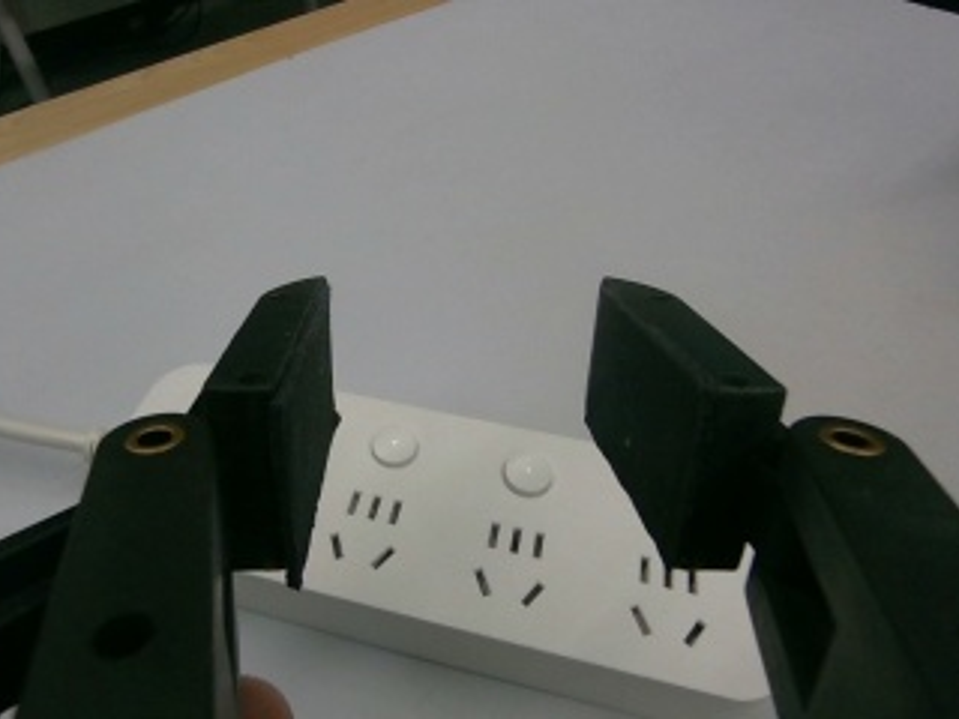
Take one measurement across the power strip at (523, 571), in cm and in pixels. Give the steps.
True span ≈ 7.3 cm
Edge pixels: (496, 674), (560, 437)
Apparent span = √((560 − 496)² + (674 − 437)²) = 245 px
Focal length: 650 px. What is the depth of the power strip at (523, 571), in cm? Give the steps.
Depth = focal length × true span ÷ apparent span = 650 × 7.3 ÷ 245 = 19.4 cm
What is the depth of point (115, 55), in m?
1.65
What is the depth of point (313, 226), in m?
0.34
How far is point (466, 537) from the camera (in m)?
0.19
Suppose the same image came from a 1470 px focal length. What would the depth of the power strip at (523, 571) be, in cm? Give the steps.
Depth = focal length × true span ÷ apparent span = 1470 × 7.3 ÷ 245 = 43.8 cm
